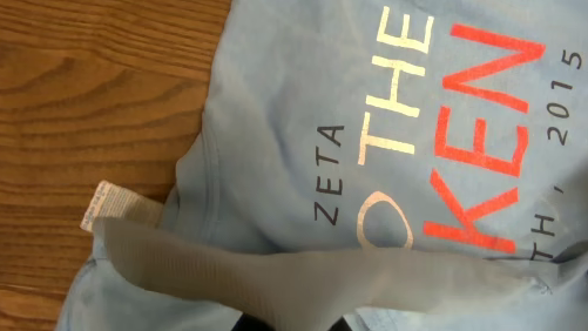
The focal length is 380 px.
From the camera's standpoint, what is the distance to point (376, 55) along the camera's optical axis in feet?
0.730

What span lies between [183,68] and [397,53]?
0.122 meters

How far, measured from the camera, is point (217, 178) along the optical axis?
19.4 cm

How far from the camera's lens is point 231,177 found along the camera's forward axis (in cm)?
19.5

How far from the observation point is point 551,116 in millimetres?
232

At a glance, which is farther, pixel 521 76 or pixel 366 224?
pixel 521 76

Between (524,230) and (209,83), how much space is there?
0.201 m

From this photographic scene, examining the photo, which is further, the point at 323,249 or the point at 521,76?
the point at 521,76

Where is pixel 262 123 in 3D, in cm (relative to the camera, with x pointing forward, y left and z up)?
(20.9, 1.7, 2.3)

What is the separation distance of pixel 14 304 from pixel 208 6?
0.184 meters

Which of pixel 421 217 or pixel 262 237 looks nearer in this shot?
pixel 262 237

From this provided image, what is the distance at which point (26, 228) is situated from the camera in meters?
0.191

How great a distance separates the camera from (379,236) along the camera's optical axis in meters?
0.212

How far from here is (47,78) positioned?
0.655ft

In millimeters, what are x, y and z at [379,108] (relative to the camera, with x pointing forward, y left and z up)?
(219, -49, 33)

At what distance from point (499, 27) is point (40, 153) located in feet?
0.891

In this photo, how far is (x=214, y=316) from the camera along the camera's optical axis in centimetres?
17.8

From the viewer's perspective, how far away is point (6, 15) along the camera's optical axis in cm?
20.0

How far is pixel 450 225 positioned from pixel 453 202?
0.014m

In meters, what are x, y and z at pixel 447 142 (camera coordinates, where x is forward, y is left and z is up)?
(0.222, -0.090, 0.013)

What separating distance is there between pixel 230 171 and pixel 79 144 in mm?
81
